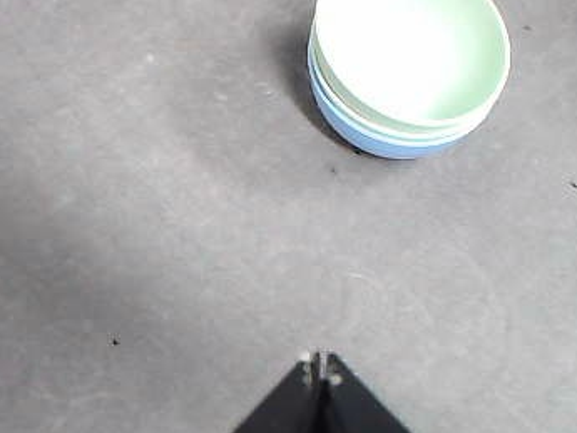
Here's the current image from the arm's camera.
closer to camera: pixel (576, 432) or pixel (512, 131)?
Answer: pixel (576, 432)
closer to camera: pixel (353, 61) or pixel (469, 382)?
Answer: pixel (469, 382)
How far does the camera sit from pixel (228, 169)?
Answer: 0.546 m
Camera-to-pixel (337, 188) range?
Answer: 0.547 m
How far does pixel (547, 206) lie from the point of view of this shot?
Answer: 0.561 m
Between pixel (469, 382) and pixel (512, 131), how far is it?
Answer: 0.208 m
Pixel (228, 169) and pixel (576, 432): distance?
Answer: 0.294 m
